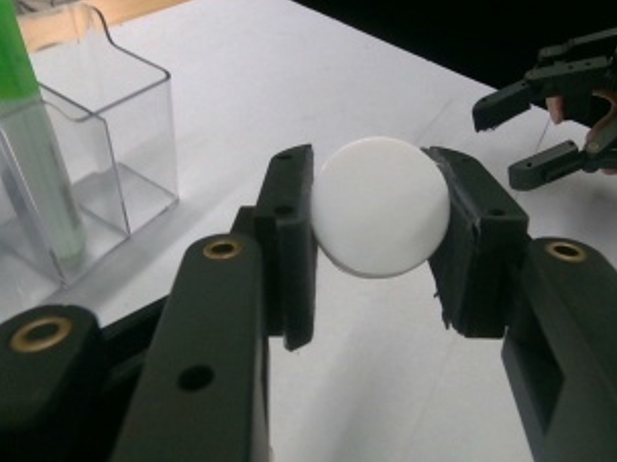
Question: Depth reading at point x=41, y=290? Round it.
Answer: Roughly 0.22 m

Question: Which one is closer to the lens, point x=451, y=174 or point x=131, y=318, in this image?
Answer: Point x=131, y=318

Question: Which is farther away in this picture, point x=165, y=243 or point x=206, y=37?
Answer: Point x=206, y=37

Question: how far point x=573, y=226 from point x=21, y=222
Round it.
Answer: Roughly 0.35 m

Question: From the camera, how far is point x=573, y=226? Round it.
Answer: Roughly 0.32 m

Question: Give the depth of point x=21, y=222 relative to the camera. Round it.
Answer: Roughly 0.19 m

